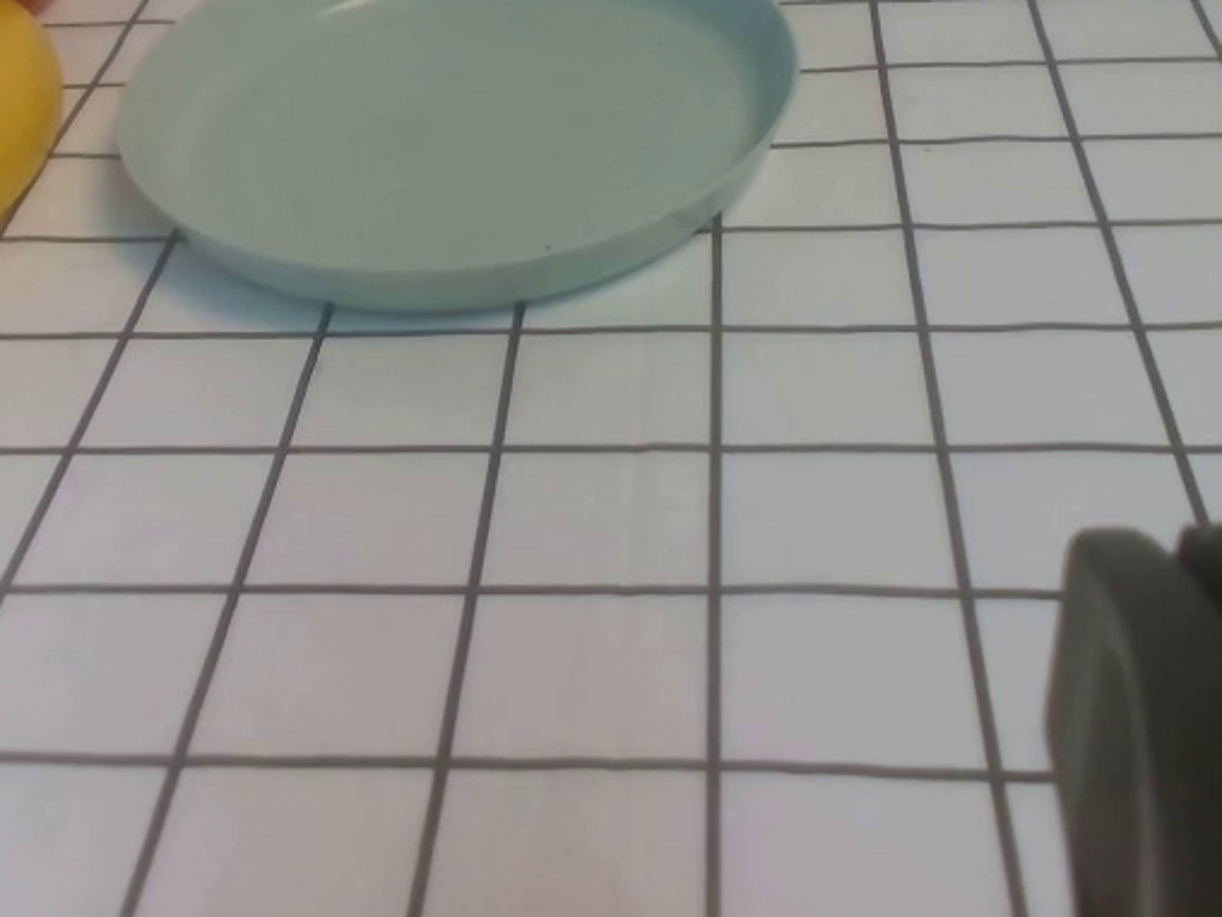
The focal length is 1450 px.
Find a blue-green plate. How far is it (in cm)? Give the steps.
Pixel: (455, 97)
Edges: (116, 141), (793, 93)
Apparent size = √((793 − 116)² + (141 − 93)²) = 679 px
True size ≈ 18.2 cm
Depth = focal length × true size / apparent size = 1450 × 18.2 / 679 = 38.9 cm
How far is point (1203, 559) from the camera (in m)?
0.11
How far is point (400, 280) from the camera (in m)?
0.34
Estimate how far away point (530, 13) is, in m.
0.46
